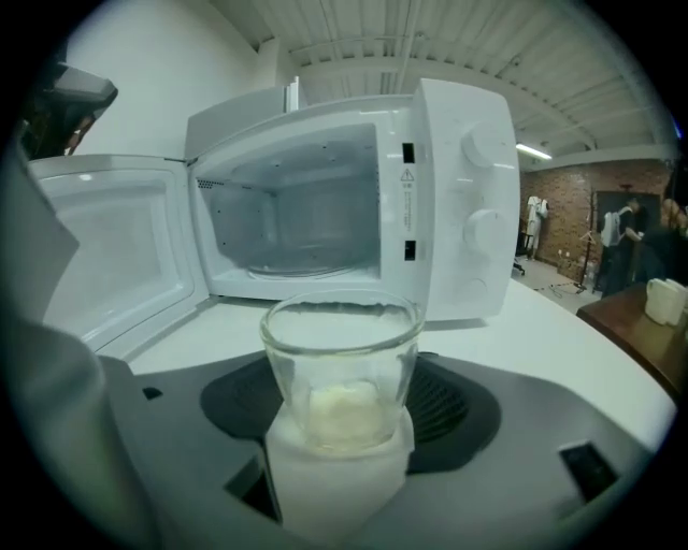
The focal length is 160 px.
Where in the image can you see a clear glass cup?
(343, 360)

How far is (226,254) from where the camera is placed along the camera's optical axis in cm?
29.4

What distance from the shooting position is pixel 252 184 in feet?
1.047

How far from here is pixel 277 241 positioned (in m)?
0.462

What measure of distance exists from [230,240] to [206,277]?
95 millimetres

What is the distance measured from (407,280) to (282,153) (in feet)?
0.824

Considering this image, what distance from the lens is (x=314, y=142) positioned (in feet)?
0.590

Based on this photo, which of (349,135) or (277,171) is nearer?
(349,135)

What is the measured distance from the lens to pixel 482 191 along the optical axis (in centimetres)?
11.2

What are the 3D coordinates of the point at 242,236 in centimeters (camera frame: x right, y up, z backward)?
(-24.1, 8.5, -33.8)

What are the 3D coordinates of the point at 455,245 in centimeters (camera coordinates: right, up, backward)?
(10.3, 2.6, -13.4)

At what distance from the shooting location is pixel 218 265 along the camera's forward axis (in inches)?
10.86

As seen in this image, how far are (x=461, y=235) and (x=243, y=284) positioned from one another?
1.001 feet

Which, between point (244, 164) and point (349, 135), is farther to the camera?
point (244, 164)

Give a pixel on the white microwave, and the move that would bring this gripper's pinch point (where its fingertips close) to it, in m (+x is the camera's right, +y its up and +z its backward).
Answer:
(463,194), offset (0.112, 0.123, -0.011)

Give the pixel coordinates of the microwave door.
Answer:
(108, 247)

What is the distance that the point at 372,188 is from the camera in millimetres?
375

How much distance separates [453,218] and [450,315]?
103 millimetres

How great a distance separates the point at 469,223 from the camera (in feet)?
0.399

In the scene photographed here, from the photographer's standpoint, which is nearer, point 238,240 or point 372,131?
point 372,131
